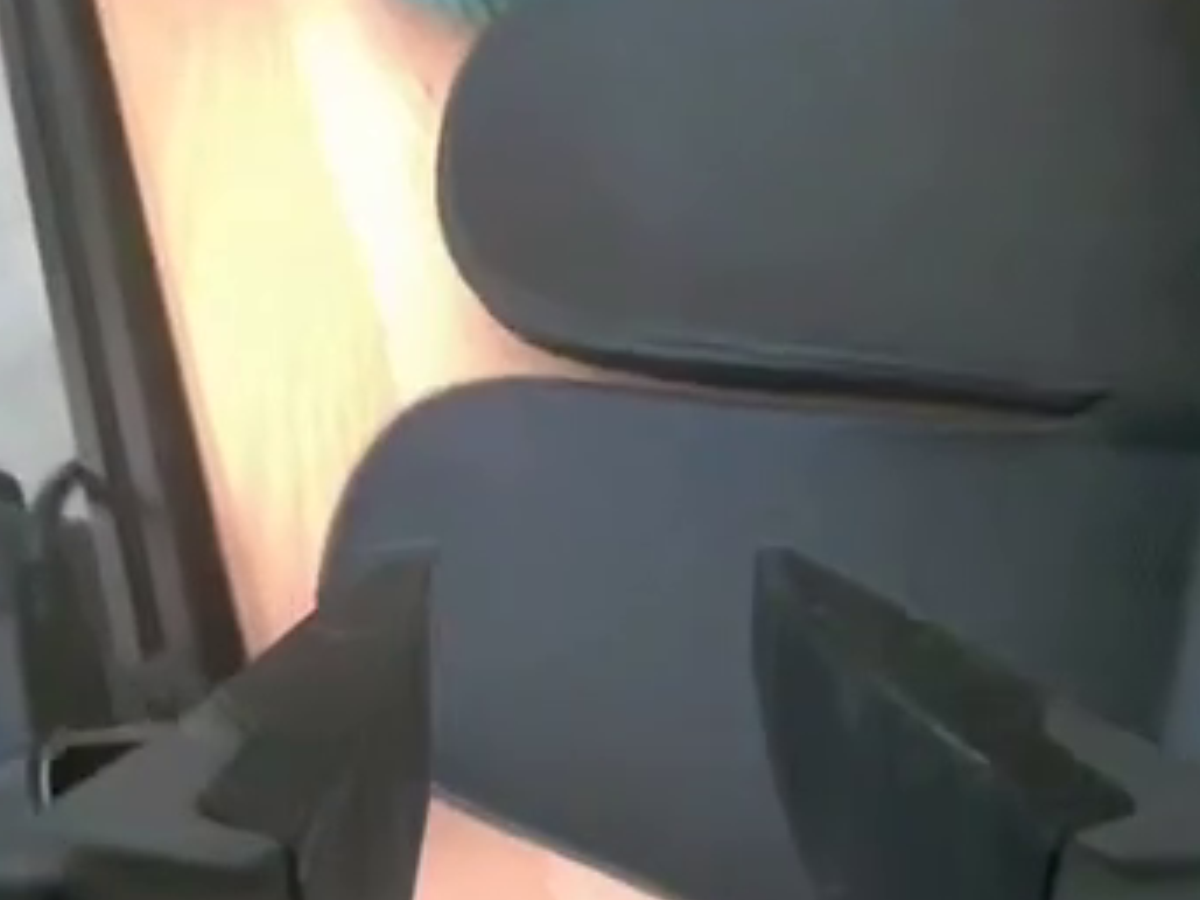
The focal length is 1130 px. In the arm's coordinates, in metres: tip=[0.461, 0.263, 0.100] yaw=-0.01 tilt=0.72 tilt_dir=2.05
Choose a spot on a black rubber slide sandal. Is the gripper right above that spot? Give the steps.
Black rubber slide sandal: pixel (1079, 145)
Where the gripper would land: (754, 639)
Offset right in the image ≈ 0.053 m
Offset up in the image ≈ 0.073 m
Image right, in the arm's axes = (cos(yaw), sin(yaw)) = (cos(-0.01), sin(-0.01)) = (1.000, -0.010)
Image up, in the arm's axes = (-sin(yaw), cos(yaw)) = (0.010, 1.000)
Move = offset right × image right + offset up × image up = 0.053 × (1.000, -0.010) + 0.073 × (0.010, 1.000) = (0.054, 0.072) m
New position = tip + move = (0.461, 0.263) + (0.054, 0.072) = (0.515, 0.335) m
Distance to move = √(0.054² + 0.072²) = 0.090 m
Lined up (within 0.02 m)? 0.090 ≥ 0.02, so no
